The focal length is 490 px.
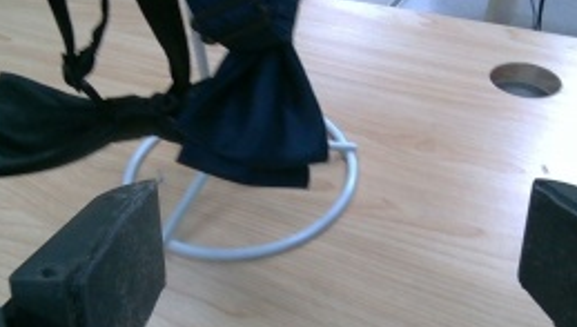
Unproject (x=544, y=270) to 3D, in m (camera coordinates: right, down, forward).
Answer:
(0.049, 0.020, 0.089)

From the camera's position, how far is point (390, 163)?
0.288 metres

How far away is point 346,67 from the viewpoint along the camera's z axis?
373 mm

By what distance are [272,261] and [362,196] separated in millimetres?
64

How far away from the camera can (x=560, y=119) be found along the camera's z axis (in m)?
0.311

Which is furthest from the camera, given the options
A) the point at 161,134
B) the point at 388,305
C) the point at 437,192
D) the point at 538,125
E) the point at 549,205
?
the point at 538,125

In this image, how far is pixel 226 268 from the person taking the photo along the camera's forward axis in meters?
0.237

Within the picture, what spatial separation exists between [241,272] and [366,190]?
8.6 centimetres

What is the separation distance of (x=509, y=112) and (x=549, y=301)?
0.849 feet

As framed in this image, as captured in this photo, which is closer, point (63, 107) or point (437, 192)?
point (63, 107)

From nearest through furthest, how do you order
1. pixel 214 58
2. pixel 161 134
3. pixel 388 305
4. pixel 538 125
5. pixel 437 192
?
1. pixel 161 134
2. pixel 388 305
3. pixel 437 192
4. pixel 538 125
5. pixel 214 58

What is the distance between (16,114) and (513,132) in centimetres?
27.2

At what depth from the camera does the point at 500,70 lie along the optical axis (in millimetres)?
365

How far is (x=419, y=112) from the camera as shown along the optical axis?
0.325 meters

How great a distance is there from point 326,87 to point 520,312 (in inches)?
8.00

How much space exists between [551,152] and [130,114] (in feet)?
0.795

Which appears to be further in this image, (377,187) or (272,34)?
(377,187)

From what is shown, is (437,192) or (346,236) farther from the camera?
(437,192)

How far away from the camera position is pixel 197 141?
0.547ft

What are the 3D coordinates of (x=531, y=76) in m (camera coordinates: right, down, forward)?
(0.180, -0.064, 0.354)

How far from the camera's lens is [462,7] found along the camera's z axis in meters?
1.933

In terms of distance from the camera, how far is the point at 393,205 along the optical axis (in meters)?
0.262

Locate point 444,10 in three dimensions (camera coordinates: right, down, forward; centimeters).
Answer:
(62.3, -61.1, 193.2)
